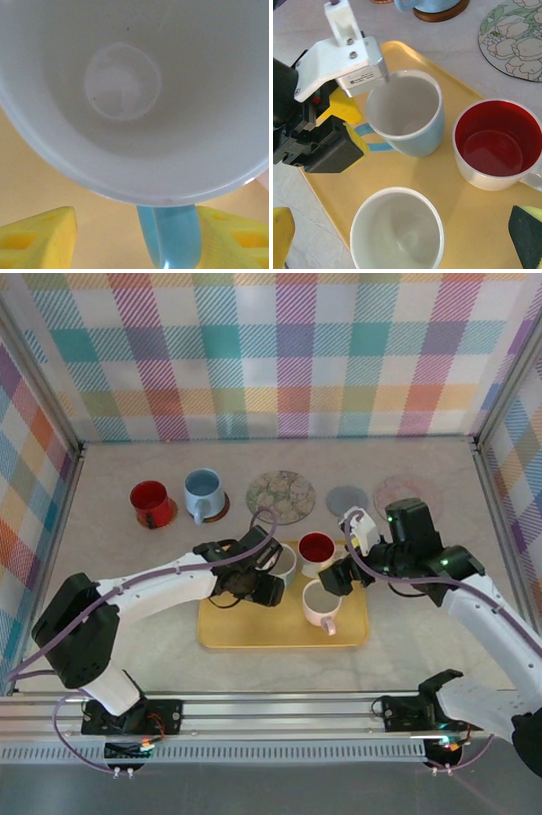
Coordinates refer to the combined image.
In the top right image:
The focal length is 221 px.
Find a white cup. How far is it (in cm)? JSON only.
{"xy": [398, 235], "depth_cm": 27.0}
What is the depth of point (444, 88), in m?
0.34
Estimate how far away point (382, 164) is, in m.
0.32
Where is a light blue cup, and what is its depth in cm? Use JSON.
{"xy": [406, 112], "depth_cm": 28.4}
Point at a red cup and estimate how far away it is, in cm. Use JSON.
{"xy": [499, 136], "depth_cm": 28.3}
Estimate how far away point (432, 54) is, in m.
0.38
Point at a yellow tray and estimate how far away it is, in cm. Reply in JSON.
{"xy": [468, 213], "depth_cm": 26.6}
